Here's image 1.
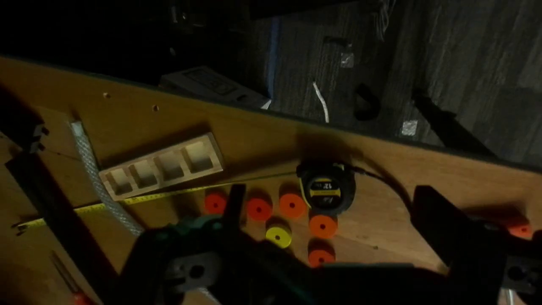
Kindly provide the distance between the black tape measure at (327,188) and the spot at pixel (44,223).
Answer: 573 millimeters
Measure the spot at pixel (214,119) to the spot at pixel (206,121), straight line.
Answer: 14 millimeters
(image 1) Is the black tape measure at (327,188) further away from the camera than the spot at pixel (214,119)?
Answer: no
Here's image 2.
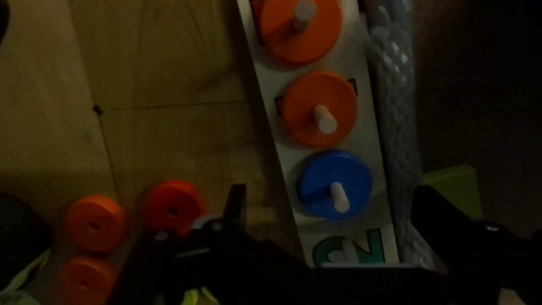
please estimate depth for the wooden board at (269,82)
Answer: 154 millimeters
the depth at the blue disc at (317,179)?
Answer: 158 millimeters
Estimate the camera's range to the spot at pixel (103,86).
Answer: 175 millimeters
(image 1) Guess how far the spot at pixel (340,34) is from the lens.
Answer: 1220 millimeters
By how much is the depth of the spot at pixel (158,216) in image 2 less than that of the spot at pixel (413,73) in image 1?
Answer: 1020 millimeters
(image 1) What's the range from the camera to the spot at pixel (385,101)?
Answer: 1272 millimeters
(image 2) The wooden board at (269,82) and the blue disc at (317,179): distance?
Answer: 55 millimeters
